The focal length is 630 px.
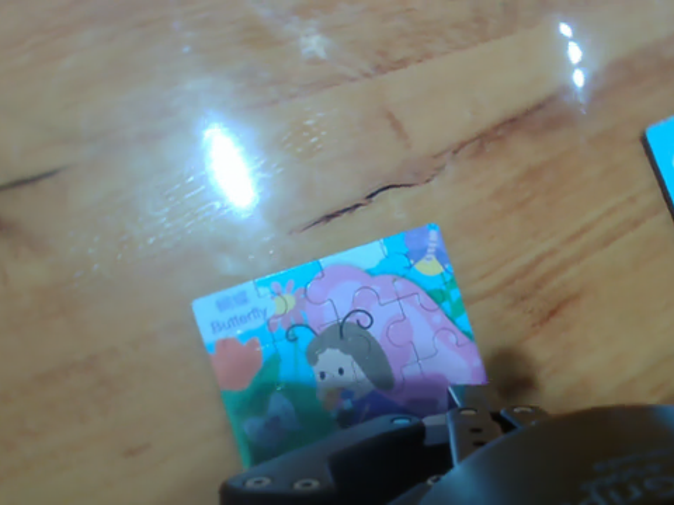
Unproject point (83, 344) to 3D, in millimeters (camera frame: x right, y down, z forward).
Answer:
(-110, 40, 282)

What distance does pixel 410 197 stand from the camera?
12.05 inches

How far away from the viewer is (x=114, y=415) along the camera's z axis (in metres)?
0.283

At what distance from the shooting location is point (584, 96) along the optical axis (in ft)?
1.051

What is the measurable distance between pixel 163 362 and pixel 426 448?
0.593ft

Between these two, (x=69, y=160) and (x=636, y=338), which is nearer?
(x=69, y=160)

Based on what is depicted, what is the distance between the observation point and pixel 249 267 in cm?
29.4

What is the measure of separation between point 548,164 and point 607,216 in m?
0.041

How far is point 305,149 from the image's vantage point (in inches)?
11.79

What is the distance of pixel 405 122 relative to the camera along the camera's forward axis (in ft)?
1.007

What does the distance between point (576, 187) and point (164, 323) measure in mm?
211

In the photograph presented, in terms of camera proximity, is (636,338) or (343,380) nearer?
(343,380)

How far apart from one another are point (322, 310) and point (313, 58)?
0.119 m

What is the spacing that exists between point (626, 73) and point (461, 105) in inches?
3.61

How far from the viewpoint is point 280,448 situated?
0.952ft

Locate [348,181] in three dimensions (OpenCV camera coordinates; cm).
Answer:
(0.6, -3.4, 30.2)

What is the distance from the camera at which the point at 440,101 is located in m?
0.310

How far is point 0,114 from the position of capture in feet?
0.921

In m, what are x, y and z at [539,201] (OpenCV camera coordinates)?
(0.102, -0.026, 0.315)

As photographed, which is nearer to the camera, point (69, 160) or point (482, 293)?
point (69, 160)

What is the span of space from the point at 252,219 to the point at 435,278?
9.2cm
